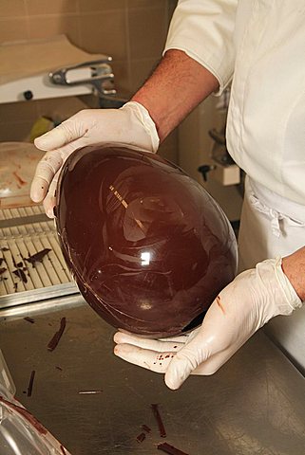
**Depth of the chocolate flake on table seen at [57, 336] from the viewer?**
136.8 centimeters or so.

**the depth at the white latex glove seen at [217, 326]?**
About 114.1 centimeters from the camera.

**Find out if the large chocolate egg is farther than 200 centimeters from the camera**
no

